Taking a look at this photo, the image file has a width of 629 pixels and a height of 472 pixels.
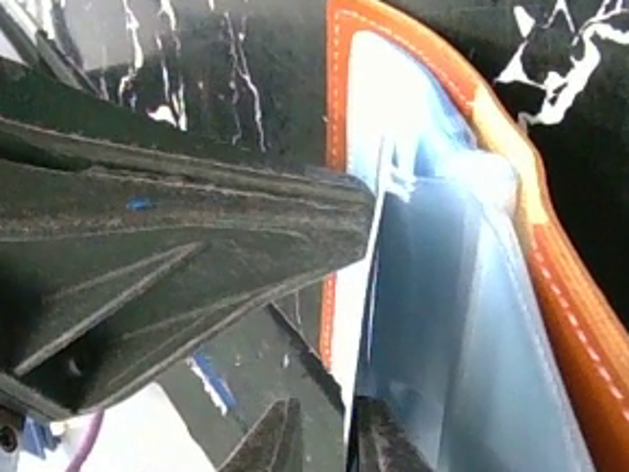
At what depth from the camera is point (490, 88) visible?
15.1cm

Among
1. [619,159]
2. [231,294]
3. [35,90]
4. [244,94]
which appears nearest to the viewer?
[619,159]

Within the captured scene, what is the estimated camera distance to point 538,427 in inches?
4.49

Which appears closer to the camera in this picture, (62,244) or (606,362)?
(606,362)

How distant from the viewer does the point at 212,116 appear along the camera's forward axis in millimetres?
267

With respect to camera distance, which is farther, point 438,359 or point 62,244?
point 62,244

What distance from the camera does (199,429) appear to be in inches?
15.09

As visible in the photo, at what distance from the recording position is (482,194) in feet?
0.437

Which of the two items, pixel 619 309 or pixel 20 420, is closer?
pixel 619 309

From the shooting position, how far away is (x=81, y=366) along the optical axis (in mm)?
190

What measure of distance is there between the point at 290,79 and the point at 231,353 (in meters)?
0.138

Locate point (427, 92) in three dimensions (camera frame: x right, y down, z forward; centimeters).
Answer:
(2.1, -2.6, 15.7)

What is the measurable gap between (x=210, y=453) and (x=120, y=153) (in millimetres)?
246

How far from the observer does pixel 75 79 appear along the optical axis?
380mm

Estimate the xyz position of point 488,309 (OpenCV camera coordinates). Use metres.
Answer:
(0.026, 0.011, 0.128)

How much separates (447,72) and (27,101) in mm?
78

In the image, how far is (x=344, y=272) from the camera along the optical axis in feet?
0.661

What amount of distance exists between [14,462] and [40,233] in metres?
0.061

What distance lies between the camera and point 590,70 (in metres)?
0.135

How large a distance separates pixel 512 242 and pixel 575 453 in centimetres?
3.3

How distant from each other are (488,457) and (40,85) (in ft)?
0.355

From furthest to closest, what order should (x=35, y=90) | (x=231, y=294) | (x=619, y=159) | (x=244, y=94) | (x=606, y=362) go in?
1. (x=244, y=94)
2. (x=231, y=294)
3. (x=35, y=90)
4. (x=619, y=159)
5. (x=606, y=362)

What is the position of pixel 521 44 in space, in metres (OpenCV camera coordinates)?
(0.035, -0.032, 0.146)
